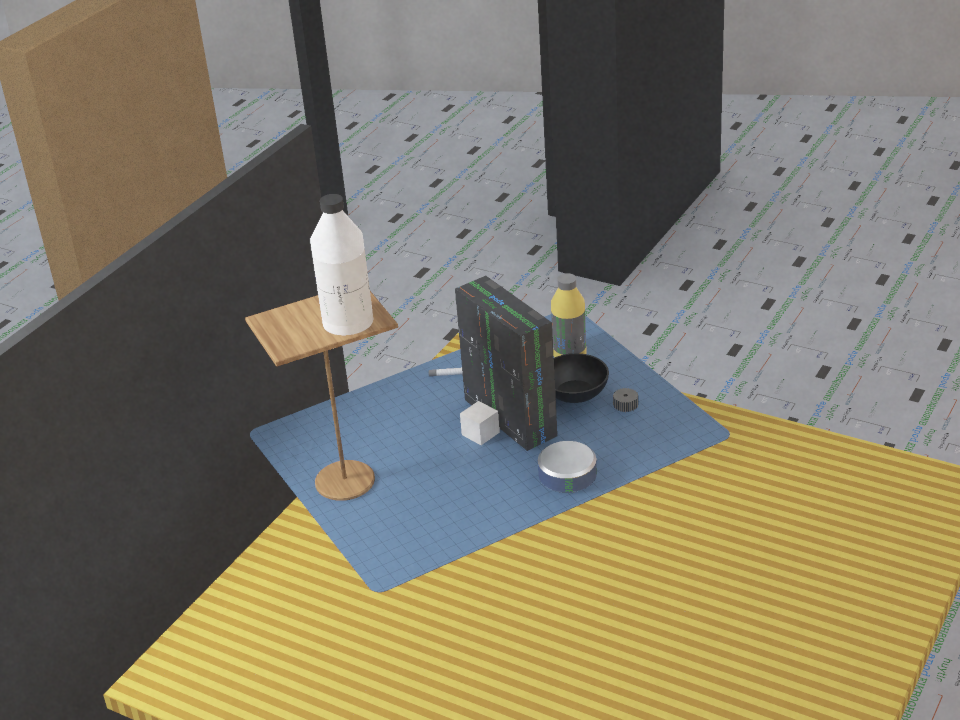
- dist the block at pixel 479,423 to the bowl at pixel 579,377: 0.22 m
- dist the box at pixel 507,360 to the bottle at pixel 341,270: 0.34 m
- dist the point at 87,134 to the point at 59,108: 0.12 m
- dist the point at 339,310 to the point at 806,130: 3.37 m
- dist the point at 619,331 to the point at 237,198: 1.98 m
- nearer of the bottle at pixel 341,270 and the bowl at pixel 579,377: The bottle
